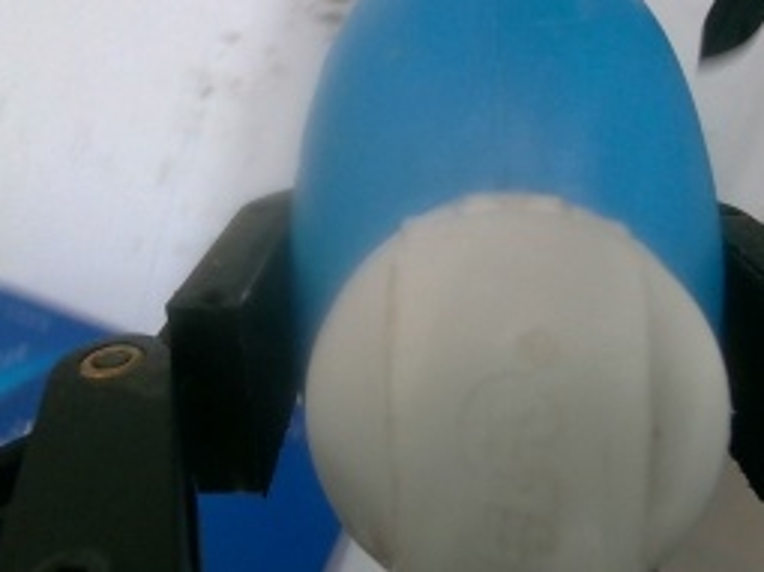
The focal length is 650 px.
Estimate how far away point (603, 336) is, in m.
0.06
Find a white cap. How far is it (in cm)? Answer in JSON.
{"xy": [522, 414], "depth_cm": 5.7}
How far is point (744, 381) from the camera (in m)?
0.08
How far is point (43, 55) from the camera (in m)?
0.35
